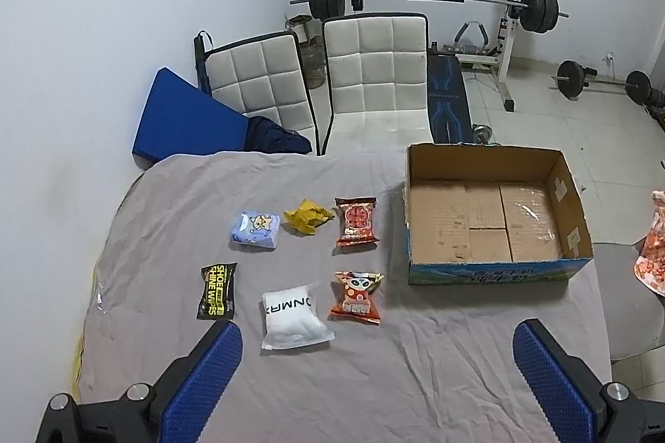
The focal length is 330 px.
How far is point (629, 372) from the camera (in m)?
1.033
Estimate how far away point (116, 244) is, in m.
0.660
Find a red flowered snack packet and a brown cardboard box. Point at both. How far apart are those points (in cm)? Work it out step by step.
Red flowered snack packet: pixel (354, 304), depth ~ 56.2 cm
Brown cardboard box: pixel (489, 212), depth ~ 68.1 cm
Gap across the image ~ 32.4 cm
Depth gap = 68.1 - 56.2 = 11.9 cm
Distance = sqrt(gap across the image**2 + depth gap**2) = sqrt(32.4**2 + 11.9**2) = 34.5 cm
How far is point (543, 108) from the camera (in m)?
2.018
